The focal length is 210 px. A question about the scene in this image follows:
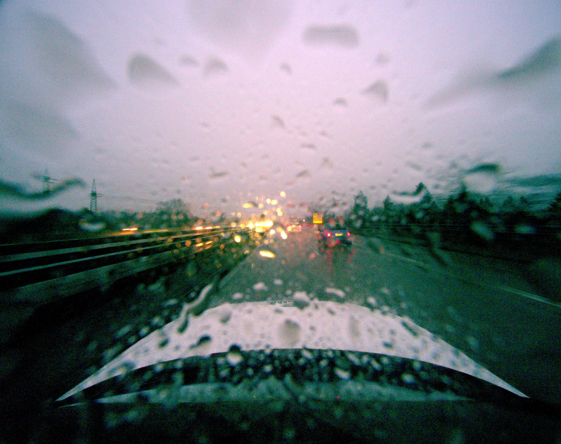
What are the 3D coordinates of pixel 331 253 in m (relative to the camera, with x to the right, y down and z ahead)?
(2.62, 1.79, 11.66)

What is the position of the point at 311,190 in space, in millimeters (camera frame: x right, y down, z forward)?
(9030, -10176, 70315)

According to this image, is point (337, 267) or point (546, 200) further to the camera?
point (546, 200)

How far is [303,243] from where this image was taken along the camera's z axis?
70906mm

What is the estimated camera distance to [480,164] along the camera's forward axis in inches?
727

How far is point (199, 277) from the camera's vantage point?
5569 mm

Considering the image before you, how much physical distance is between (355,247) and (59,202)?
41494 millimetres

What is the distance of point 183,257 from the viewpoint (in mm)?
6080

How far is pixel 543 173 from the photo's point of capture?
1507 cm

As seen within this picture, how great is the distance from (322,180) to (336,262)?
60.7 meters

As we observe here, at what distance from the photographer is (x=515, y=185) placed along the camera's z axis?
635 inches

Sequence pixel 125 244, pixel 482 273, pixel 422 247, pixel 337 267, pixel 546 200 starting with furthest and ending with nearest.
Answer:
pixel 546 200 > pixel 422 247 > pixel 337 267 > pixel 482 273 > pixel 125 244

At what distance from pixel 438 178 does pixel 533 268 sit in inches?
620

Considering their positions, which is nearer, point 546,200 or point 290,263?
point 290,263

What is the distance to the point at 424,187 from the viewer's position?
72.2 meters

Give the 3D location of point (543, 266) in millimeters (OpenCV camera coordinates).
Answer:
(8701, 1510, 7046)

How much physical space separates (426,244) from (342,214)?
606 centimetres

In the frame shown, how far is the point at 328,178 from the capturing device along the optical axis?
6900 centimetres

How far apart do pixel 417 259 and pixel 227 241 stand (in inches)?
321

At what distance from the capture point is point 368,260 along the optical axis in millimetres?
11409

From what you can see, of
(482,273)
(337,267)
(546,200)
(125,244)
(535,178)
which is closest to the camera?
(125,244)

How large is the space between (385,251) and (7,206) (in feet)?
144

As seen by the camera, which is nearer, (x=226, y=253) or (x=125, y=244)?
(x=125, y=244)
